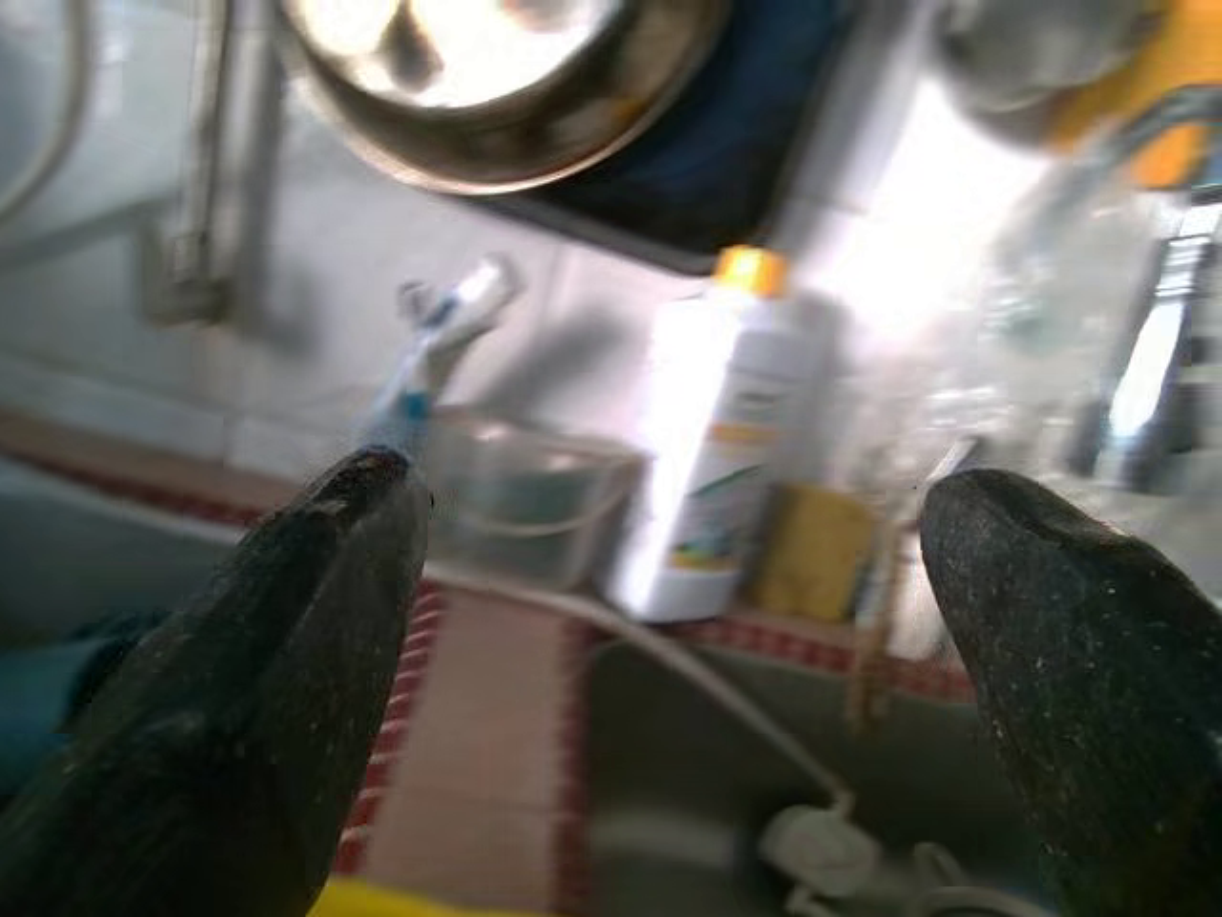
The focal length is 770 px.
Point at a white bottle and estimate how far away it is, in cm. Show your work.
Location: (728, 358)
Endpoints: (676, 620), (751, 249)
Apparent size = √((751 - 676)² + (620 - 249)²) = 379 px
Physical size ≈ 22.7 cm
Depth = focal length × physical size / apparent size = 770 × 22.7 / 379 = 46.1 cm
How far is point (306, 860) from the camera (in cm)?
6.6
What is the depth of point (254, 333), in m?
0.509
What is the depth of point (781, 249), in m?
0.516
